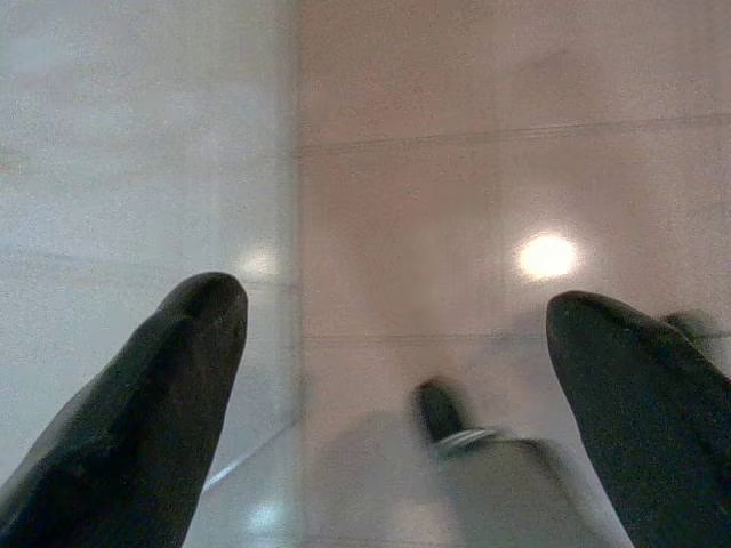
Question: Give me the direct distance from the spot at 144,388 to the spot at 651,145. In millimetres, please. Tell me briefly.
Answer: Looks like 727 mm.

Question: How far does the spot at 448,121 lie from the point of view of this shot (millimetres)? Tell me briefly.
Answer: Approximately 667 mm.

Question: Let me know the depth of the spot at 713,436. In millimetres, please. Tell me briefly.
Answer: It's about 63 mm away.

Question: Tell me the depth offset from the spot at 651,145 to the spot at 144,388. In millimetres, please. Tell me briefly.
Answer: Roughly -567 mm.

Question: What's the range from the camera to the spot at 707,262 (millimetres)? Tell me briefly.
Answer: I'd estimate 608 mm.

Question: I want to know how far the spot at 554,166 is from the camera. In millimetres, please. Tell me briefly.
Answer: Somewhere near 644 mm.

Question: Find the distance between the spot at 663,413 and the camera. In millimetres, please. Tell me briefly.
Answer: Estimated at 68 mm.

